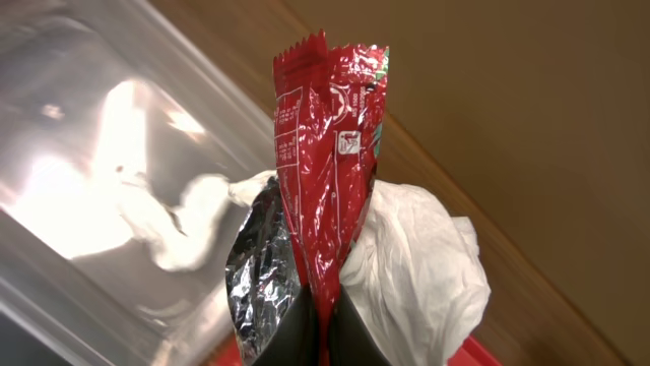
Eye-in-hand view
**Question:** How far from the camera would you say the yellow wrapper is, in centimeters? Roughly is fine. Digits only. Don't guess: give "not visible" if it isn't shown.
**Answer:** not visible

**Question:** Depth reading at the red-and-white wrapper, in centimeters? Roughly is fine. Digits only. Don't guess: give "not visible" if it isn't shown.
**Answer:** 9

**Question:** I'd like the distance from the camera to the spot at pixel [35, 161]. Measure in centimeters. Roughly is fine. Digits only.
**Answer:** 28

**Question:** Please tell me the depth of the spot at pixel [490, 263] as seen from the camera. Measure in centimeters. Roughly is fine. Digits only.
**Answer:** 41

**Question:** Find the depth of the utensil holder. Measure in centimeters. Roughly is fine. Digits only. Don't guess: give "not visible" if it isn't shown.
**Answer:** not visible

